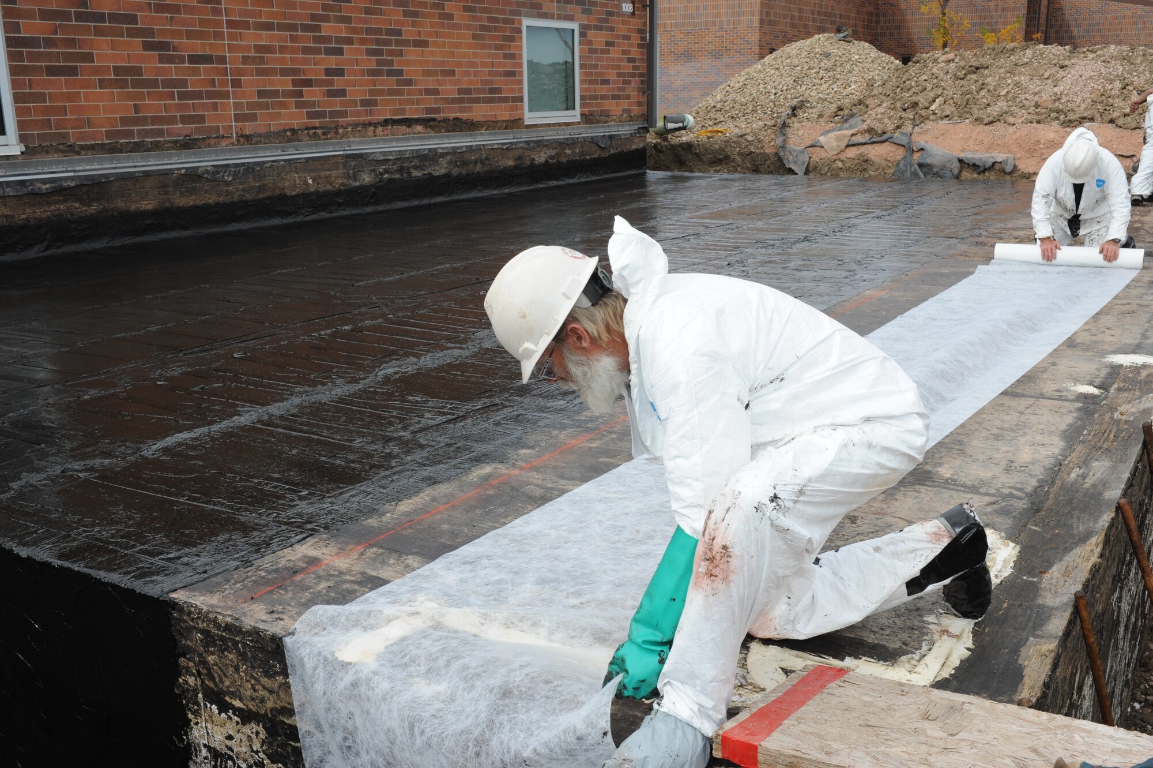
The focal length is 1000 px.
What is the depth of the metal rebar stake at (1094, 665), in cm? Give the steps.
Endpoints: (1079, 591), (1109, 725)
Real span ≈ 39.4 cm
Apparent span = √((1109 - 1079)² + (725 - 591)²) = 137 px
Distance from the camera = focal length · real span / apparent span = 1000 · 39.4 / 137 = 287.6 cm
